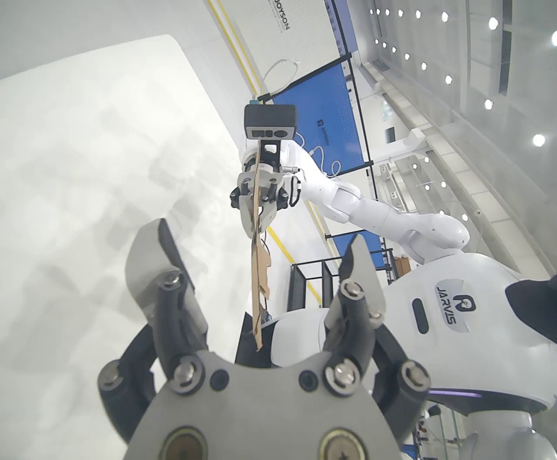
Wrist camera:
How far back from the lens is the spot at pixel (x=177, y=31)? (Unit: centimeters) Just the number. 151
How far away does the spot at pixel (x=46, y=159) sit from the point where this was shot? (Unit: centimeters) Just the number. 24
camera-to-spot at pixel (x=344, y=54) minus camera-to-spot at pixel (x=463, y=350)? (Unit: centimeters) Just the number. 190
What distance separates the spot at pixel (x=428, y=143) from the camera? (Unit: centimeters) Just the number. 459
Tell me how far it is between the spot at pixel (x=433, y=370) and the spot at pixel (x=177, y=31). (Unit: centimeters) Just the number. 237
I need to know: is the spot at pixel (x=433, y=370) nearer the camera than the spot at pixel (x=452, y=84) is? yes
